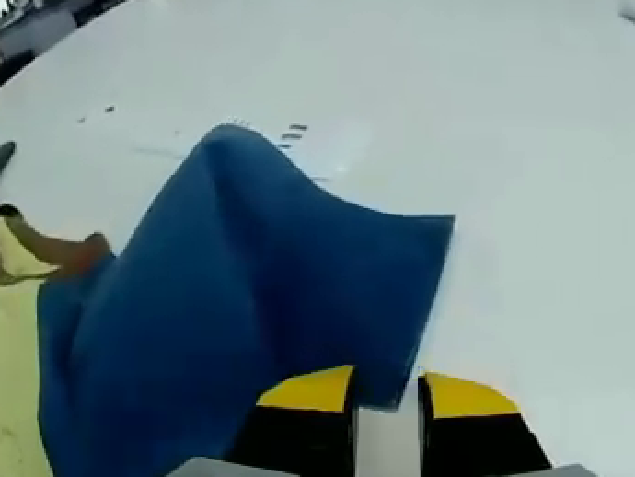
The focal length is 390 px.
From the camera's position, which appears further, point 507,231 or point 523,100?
point 523,100

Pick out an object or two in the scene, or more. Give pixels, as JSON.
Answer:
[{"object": "blue sleeve", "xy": [256, 286]}]

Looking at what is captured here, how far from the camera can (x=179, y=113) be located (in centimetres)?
27.9

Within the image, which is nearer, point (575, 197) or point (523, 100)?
point (575, 197)

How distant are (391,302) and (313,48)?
26.5 cm

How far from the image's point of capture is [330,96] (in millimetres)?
259

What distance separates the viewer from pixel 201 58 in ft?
1.154

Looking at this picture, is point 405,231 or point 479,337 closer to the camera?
point 479,337

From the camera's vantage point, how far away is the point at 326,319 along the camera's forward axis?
14.2 cm

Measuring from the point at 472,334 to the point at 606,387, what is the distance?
0.059m

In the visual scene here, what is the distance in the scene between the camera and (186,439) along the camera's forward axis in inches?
4.70

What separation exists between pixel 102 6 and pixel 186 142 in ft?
6.959

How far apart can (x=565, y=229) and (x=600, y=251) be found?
0.068ft

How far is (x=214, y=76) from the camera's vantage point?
31.3cm

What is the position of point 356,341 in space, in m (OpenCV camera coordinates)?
(0.013, 0.037, 0.137)

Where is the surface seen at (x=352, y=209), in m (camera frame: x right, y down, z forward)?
(0.016, -0.014, 0.180)

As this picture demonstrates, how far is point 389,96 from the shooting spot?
25.0 centimetres

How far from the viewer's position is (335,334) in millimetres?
139
